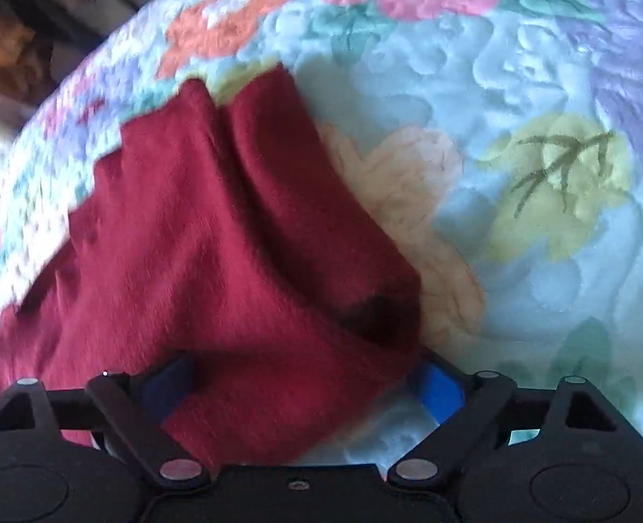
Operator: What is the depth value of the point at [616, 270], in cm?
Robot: Roughly 11.1 centimeters.
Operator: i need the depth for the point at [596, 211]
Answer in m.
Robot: Roughly 0.120 meters.
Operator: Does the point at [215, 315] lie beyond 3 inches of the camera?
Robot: Yes.
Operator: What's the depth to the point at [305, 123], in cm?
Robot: Roughly 17.8 centimeters.
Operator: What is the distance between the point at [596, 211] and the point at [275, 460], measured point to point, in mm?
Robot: Roughly 144 millimeters.
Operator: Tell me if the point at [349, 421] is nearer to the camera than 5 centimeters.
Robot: No.
